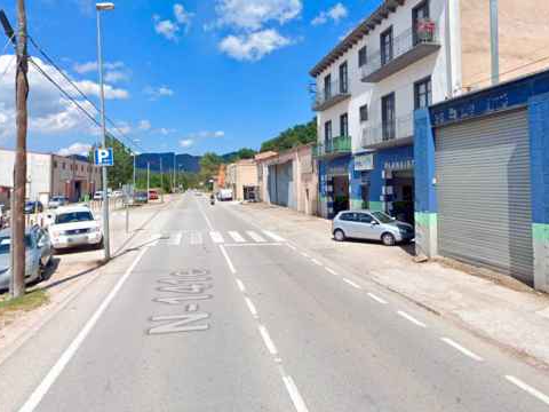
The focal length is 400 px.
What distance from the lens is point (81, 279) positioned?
11.5 meters

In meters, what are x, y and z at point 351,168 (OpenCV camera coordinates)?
(5.01, -2.42, 26.13)

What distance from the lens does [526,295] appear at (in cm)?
932

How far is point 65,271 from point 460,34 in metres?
17.6

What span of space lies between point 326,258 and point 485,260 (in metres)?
5.17

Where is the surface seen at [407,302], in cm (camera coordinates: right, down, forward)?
(295, 214, 895)

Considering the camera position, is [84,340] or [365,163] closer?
[84,340]

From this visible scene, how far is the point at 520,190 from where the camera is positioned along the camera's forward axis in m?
10.4

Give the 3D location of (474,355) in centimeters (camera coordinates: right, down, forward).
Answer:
(293, 219, 597)

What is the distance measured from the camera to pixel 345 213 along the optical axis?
63.0 ft

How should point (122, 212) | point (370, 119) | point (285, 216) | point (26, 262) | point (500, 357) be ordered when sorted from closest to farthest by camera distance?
point (500, 357) → point (26, 262) → point (370, 119) → point (285, 216) → point (122, 212)

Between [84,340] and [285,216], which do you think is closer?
[84,340]

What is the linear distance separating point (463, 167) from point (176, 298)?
934 centimetres

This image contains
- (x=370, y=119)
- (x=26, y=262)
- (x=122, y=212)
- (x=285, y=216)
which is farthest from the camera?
(x=122, y=212)

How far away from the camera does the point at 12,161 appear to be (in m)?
55.3

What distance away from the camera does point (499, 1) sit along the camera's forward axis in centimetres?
1723

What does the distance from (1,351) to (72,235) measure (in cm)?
1116

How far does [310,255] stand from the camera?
1517 cm

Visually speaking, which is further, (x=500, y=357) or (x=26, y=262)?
(x=26, y=262)

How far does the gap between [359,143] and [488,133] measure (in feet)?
45.1

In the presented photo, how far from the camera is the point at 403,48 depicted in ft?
64.1

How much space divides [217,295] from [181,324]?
2022 millimetres

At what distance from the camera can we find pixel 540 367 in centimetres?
562
